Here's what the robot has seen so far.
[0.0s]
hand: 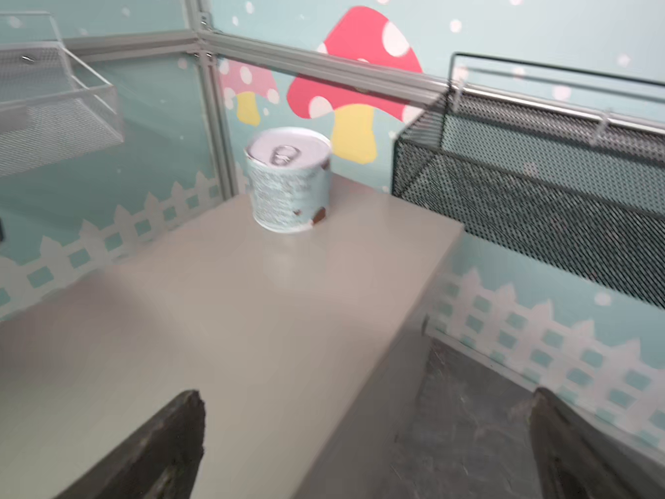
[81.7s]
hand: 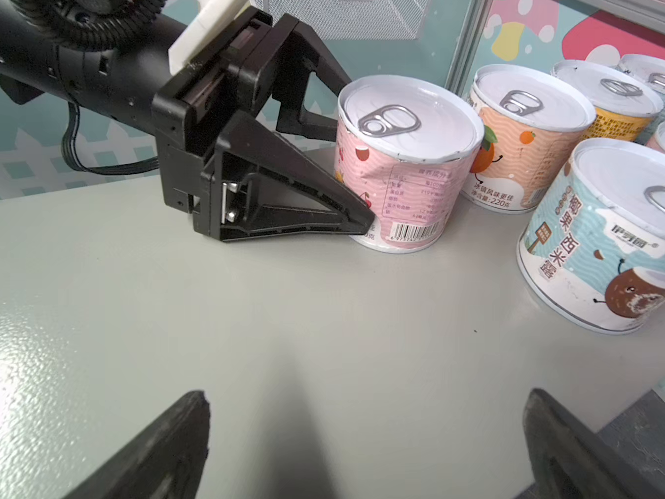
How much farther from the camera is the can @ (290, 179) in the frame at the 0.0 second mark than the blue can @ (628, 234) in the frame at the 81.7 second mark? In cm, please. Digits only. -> 12.9
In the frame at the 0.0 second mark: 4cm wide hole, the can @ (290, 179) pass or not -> No.
